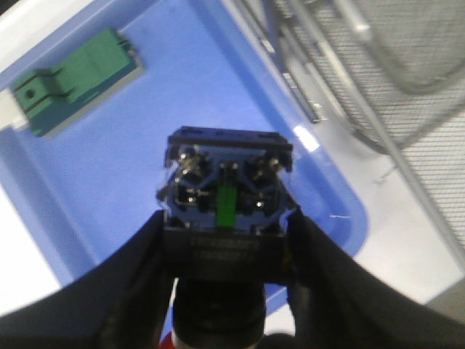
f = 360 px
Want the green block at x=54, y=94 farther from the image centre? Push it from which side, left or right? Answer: Right
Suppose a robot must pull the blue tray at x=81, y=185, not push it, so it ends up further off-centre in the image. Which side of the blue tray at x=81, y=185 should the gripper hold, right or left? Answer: Left
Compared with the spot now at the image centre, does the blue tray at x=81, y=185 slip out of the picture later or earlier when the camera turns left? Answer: Later
